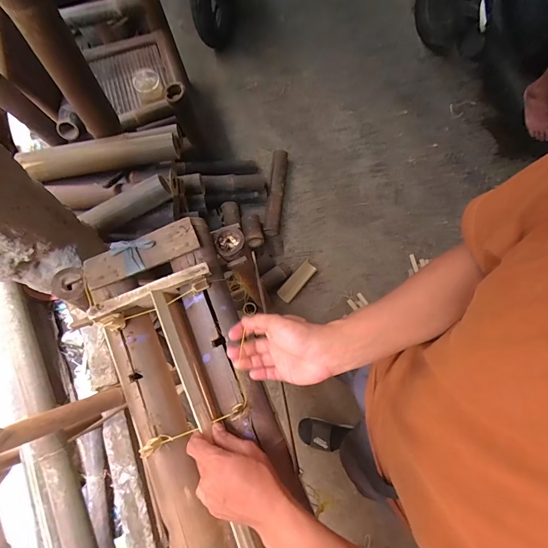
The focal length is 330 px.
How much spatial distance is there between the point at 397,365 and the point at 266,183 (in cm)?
126.6

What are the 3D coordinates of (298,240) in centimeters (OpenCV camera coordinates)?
(11.6, -16.0, 156.9)

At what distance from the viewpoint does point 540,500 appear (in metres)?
0.197

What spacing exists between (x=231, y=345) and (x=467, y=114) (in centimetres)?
199.7

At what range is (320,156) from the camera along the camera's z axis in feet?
5.536

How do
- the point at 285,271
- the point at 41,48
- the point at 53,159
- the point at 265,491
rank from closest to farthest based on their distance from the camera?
1. the point at 265,491
2. the point at 41,48
3. the point at 53,159
4. the point at 285,271

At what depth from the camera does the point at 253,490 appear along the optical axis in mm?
374

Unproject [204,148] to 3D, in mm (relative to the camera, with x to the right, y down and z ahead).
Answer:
(-306, -551, 1451)

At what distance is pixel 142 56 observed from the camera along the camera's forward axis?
4.631 feet

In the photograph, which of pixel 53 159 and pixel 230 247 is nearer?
pixel 230 247

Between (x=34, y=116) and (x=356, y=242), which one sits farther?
(x=356, y=242)

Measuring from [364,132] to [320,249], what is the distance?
75.7 cm

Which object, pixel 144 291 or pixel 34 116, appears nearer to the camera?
pixel 144 291

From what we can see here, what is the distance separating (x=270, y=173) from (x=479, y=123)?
1.209 meters

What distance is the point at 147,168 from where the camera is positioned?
37.02 inches

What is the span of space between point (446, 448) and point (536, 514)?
9.6 centimetres

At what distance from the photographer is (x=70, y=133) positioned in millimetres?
1135

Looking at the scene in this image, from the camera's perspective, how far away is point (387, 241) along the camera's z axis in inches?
62.89

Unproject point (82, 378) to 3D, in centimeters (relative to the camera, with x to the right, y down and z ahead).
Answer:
(-92.7, 50.4, 159.1)

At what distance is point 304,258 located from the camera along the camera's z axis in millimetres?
1546

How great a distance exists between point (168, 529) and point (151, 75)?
4.542 feet

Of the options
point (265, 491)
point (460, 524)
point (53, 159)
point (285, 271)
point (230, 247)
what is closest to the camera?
point (460, 524)

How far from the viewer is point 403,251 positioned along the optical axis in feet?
5.190
